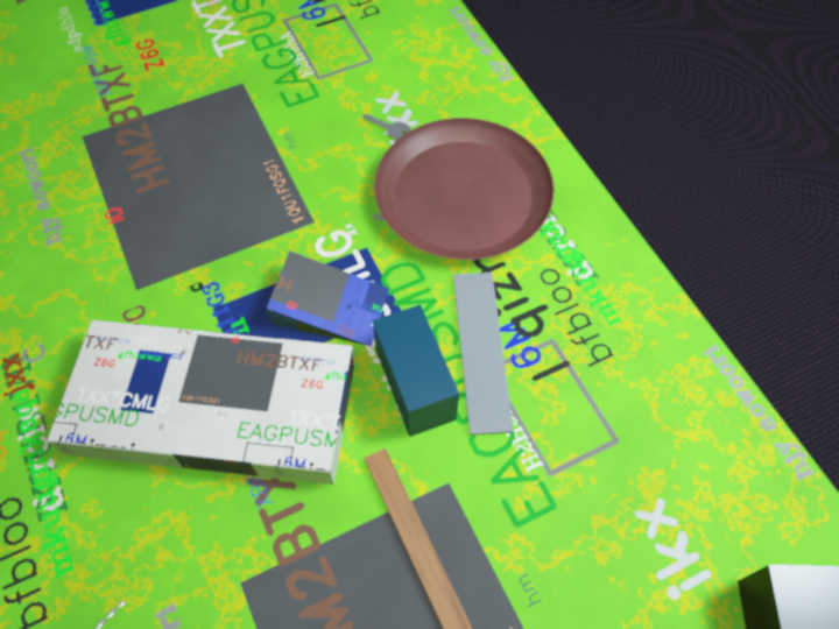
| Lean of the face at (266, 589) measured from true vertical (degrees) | 90 |
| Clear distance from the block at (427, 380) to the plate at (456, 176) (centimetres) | 5.9 |
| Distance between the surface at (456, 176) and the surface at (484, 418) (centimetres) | 20.5 |
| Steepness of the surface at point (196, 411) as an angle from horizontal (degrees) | 0 |
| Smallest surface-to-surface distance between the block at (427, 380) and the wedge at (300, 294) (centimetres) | 0.5 |
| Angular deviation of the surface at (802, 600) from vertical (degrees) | 90 |
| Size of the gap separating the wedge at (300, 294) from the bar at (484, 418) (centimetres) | 4.8 |
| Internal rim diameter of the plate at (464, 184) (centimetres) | 13.6 |
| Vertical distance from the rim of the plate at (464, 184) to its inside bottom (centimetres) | 1.1 |
